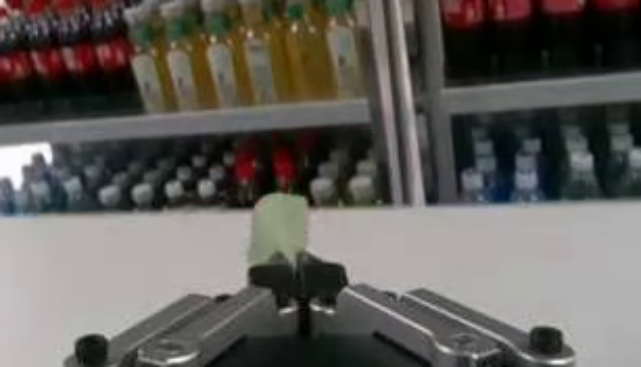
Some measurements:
Q1. Between pixel (619, 38) and pixel (218, 247), which is at greater depth?
A1. Pixel (619, 38) lies farther out.

Q2. How much distance separates the camera from pixel (63, 238)?
A2. Close to 63.6 cm.

Q3. what is distance between pixel (619, 38) and pixel (218, 247)
A3. Around 69.8 cm.

Q4. Is pixel (364, 159) out past 200 cm from the camera? (yes/no)
A4. no

Q5. If I'm looking through this camera, how far away is pixel (165, 174)?
A5. Maybe 136.6 cm.

Q6. Give the 3D distance separating pixel (63, 238) and pixel (364, 159).
A6. It's about 71.0 cm.

Q7. At what distance from the camera does pixel (203, 15) appear?
A7. Estimated at 117.3 cm.

Q8. How far does the camera sit from pixel (604, 157)?
A8. The depth is 111.6 cm.

